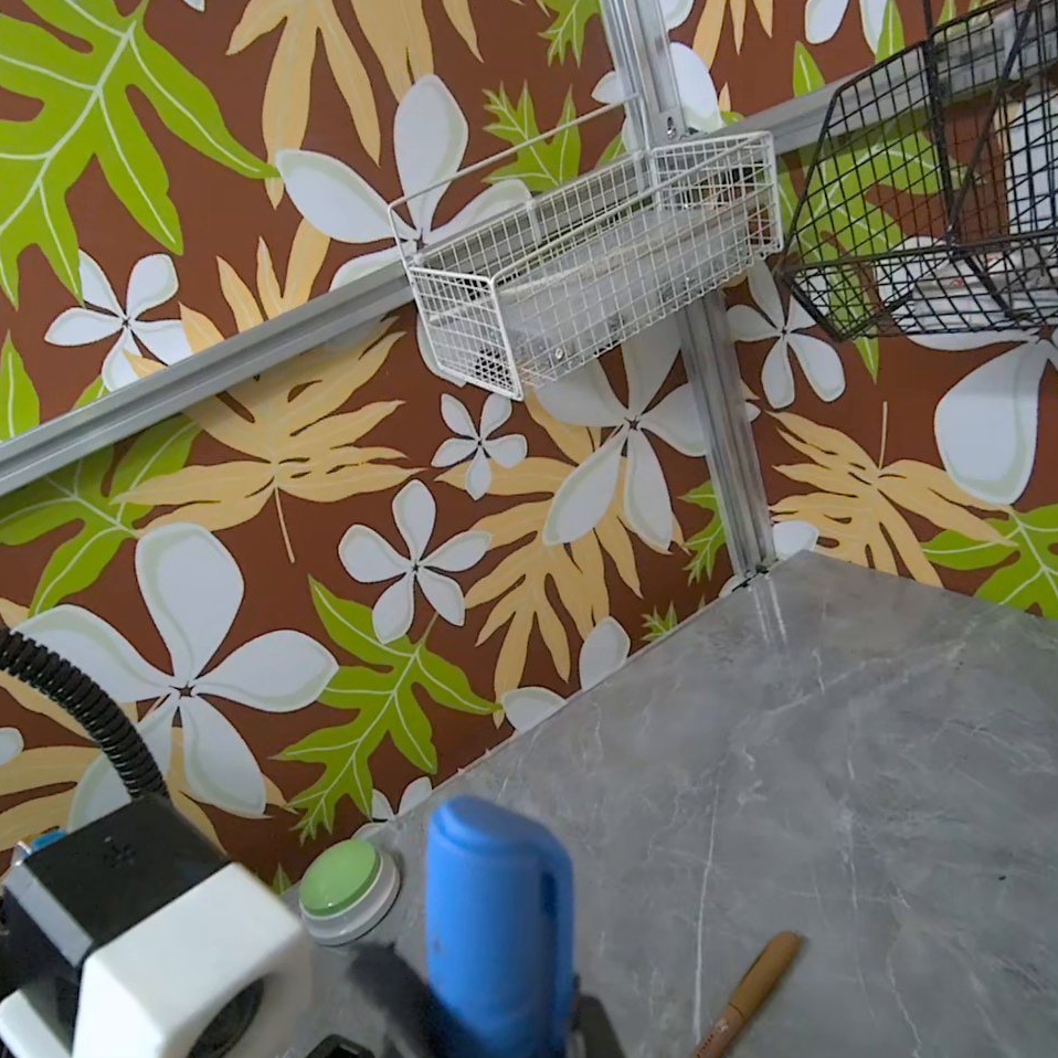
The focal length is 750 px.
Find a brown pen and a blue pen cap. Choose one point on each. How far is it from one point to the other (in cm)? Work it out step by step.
Brown pen: pixel (781, 950), depth ≈ 44.9 cm
Blue pen cap: pixel (494, 858), depth ≈ 7.9 cm
Gap across the image ≈ 24.0 cm
Depth gap = 44.9 − 7.9 = 37.0 cm
Straight-line distance = √(gap across the image² + depth gap²) = √(24.0² + 37.0²) = 44.1 cm
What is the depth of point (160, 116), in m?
0.543
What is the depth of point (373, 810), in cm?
77.1
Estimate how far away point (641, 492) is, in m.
0.810
